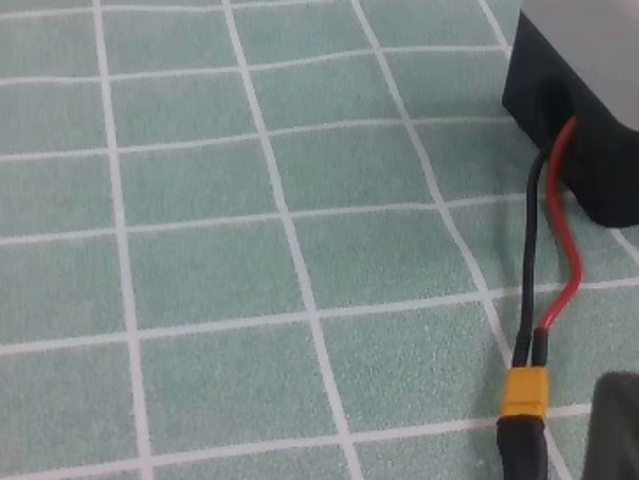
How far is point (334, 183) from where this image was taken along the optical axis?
0.324 m

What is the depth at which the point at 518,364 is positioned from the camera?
0.270 metres

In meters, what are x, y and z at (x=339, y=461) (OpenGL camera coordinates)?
(0.005, -0.052, -0.251)

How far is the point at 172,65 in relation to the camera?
1.197 ft

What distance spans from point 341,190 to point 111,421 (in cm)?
10.5

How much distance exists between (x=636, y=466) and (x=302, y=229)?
214 millimetres

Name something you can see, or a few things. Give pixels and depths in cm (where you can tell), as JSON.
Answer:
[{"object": "yellow connector", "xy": [524, 396], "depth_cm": 25.9}, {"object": "thin red-black wire", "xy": [541, 269]}]

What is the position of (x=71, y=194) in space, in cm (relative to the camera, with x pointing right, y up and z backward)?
(-7.4, 1.4, -31.4)

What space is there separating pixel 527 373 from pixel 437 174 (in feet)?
0.281

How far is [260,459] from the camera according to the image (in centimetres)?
25.0

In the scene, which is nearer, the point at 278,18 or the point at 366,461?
the point at 366,461

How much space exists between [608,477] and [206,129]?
246mm

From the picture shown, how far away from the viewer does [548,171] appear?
32.2 cm

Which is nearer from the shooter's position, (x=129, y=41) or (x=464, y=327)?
(x=464, y=327)

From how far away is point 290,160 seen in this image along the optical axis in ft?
1.086

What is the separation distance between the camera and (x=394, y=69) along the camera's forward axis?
0.370 m

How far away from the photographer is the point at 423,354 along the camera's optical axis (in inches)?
10.89
